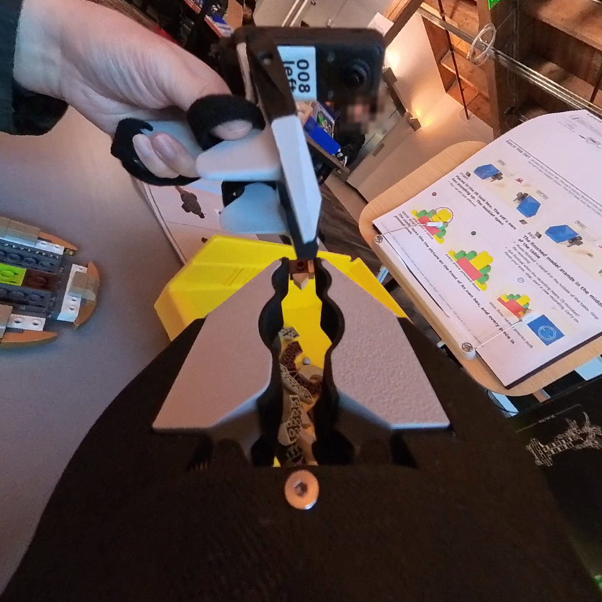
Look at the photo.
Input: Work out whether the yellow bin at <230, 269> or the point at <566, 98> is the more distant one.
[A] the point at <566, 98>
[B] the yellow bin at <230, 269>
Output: [A] the point at <566, 98>
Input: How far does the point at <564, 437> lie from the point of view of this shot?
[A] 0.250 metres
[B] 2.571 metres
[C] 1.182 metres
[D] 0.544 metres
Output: [A] 0.250 metres
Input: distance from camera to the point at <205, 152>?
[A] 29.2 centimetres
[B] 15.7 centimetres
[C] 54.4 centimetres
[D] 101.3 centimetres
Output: [B] 15.7 centimetres
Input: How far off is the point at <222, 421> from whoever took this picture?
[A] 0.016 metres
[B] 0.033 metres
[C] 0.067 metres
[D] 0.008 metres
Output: [C] 0.067 metres
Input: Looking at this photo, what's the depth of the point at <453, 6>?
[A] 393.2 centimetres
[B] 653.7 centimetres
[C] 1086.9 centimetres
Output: [A] 393.2 centimetres
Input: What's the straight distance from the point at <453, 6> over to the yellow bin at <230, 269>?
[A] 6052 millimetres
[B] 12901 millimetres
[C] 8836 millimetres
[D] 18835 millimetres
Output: [A] 6052 millimetres
